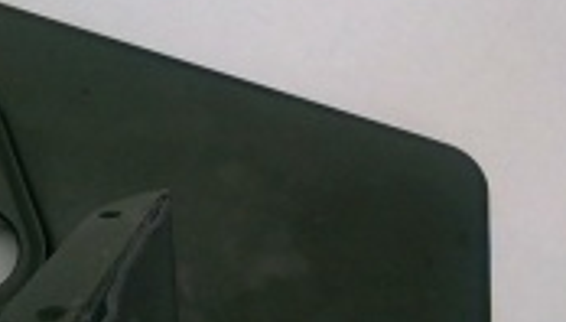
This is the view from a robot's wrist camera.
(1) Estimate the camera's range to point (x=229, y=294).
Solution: about 14.5 centimetres
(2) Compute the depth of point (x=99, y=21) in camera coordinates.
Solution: about 18.1 centimetres
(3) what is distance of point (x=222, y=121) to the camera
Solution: about 16.5 centimetres
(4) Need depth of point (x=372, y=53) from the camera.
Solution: about 20.6 centimetres
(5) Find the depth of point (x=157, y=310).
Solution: about 9.2 centimetres
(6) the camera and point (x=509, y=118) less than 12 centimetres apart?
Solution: no
